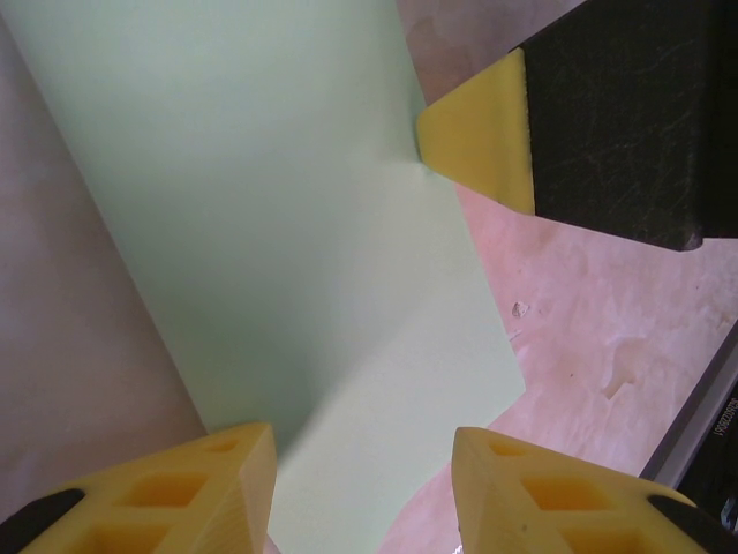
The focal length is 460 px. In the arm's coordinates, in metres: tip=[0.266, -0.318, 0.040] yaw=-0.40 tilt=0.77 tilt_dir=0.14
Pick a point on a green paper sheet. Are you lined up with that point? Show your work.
Green paper sheet: at (288, 231)
Going straight down, the gripper lands at: (298, 410)
Error right in the picture: about -0.003 m
Error up in the picture: about 0.045 m
Picture right, in the arm's axes = (cos(yaw), sin(yaw)) = (cos(-0.40), sin(-0.40)) = (0.921, -0.389)
Picture up, in the arm's axes = (-sin(yaw), cos(yaw)) = (0.389, 0.921)
Move = error right * picture right + error up * picture up = -0.003 * (0.921, -0.389) + 0.045 * (0.389, 0.921) = (0.015, 0.043) m
Target = tip + move = (0.266, -0.318) + (0.015, 0.043) = (0.281, -0.275) m
Distance to move = sqrt(0.015^2 + 0.043^2) = 0.046 m
Lined up (within 0.02 m)? 0.046 >= 0.02, so no
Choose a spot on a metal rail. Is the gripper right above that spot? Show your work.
Metal rail: at (692, 427)
Going straight down, the gripper lands at: (298, 410)
Error right in the picture: about 0.291 m
Error up in the picture: about -0.078 m
Picture right, in the arm's axes = (cos(yaw), sin(yaw)) = (cos(-0.40), sin(-0.40)) = (0.921, -0.389)
Picture up, in the arm's axes = (-sin(yaw), cos(yaw)) = (0.389, 0.921)
Move = error right * picture right + error up * picture up = 0.291 * (0.921, -0.389) + (-0.078) * (0.389, 0.921) = (0.238, -0.185) m
Target = tip + move = (0.266, -0.318) + (0.238, -0.185) = (0.504, -0.503) m
Distance to move = sqrt(0.238^2 + (-0.185)^2) = 0.301 m
Lined up (within 0.02 m)? 0.301 >= 0.02, so no
